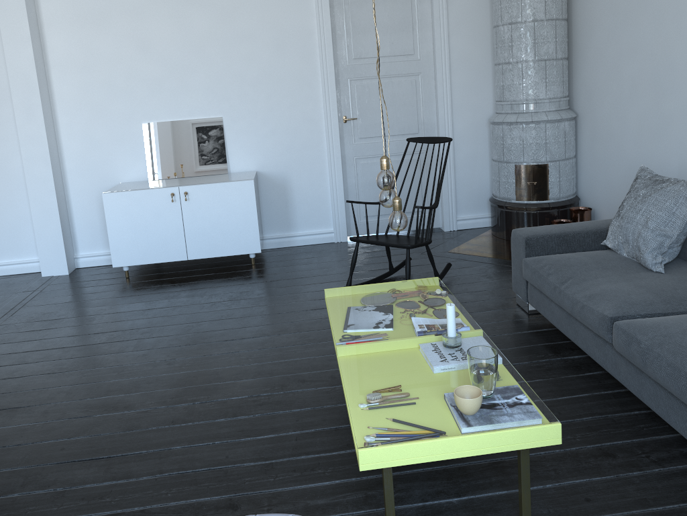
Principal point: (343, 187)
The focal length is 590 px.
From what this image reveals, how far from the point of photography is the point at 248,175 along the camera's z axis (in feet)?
28.1

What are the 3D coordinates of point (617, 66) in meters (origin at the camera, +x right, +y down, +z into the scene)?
(2.02, -0.89, 4.36)

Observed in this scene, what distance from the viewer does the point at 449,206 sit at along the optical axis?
5560mm

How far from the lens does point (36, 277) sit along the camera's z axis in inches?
201

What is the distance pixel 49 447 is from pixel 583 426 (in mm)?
2229

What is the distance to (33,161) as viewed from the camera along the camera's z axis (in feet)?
16.2

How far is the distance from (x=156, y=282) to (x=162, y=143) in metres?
1.25

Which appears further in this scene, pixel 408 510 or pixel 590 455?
pixel 590 455

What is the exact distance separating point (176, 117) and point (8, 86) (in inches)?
55.5

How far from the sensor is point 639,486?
6.61ft

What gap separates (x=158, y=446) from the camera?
8.10 ft

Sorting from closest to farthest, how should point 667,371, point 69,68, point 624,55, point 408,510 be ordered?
point 408,510 < point 667,371 < point 624,55 < point 69,68

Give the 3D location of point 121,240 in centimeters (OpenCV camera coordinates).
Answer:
(-179, 42, 477)

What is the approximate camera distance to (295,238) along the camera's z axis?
18.0 feet

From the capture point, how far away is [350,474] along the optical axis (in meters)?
2.19

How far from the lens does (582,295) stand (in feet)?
9.23

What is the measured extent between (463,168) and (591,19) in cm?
166

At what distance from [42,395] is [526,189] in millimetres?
3788

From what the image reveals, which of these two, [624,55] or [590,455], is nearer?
[590,455]

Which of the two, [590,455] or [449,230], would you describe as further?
[449,230]

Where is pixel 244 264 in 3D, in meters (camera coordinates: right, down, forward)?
(-0.84, 0.65, 5.02)

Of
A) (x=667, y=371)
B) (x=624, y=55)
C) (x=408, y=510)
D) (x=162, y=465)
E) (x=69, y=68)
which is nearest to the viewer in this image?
(x=408, y=510)

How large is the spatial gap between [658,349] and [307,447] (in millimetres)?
1407
